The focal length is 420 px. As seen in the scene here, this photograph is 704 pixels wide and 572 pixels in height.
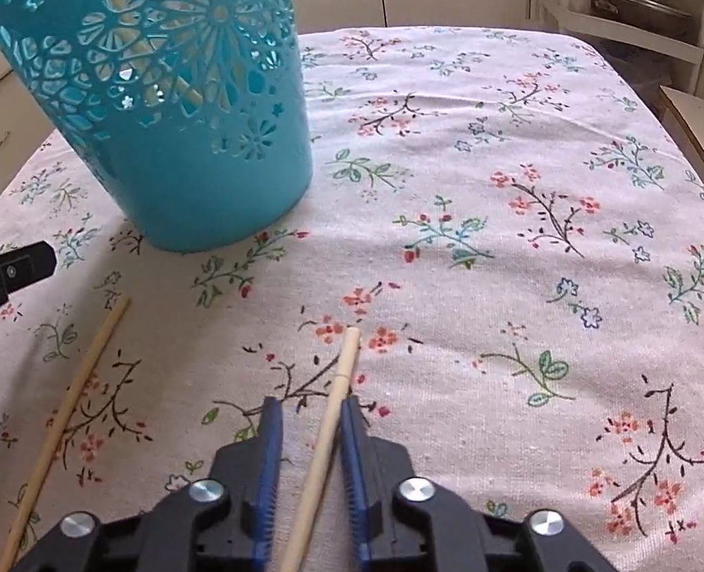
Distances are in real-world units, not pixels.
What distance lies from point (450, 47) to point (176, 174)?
251 mm

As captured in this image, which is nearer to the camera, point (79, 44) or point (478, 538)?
point (478, 538)

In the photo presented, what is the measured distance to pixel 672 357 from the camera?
0.399ft

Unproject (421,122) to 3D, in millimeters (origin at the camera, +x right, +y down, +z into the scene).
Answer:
(41, -93, 225)

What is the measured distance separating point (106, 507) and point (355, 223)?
15.2cm

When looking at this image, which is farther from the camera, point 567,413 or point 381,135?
point 381,135

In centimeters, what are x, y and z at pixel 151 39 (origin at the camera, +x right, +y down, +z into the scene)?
(-5.9, -7.8, 10.3)

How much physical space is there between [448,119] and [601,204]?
0.10 m

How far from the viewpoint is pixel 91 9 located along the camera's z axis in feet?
0.28

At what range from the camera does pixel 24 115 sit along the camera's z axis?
3.220ft

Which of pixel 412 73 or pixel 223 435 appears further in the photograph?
pixel 412 73

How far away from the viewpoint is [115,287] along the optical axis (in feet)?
0.58

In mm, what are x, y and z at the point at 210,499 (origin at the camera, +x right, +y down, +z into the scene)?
(-27, 42, 71)

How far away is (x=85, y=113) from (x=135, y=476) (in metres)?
0.13

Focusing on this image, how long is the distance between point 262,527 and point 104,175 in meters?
0.15

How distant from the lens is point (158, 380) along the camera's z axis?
0.14 meters

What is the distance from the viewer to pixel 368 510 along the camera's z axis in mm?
74

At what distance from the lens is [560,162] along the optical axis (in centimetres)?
19.3

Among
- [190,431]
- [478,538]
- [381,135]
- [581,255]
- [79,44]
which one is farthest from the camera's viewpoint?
[381,135]

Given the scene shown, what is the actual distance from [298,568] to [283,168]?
154mm

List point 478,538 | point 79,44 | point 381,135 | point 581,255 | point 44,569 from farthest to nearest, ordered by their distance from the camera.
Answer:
point 381,135
point 581,255
point 79,44
point 478,538
point 44,569

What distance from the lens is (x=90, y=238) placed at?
0.667 feet

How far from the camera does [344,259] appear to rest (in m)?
0.17
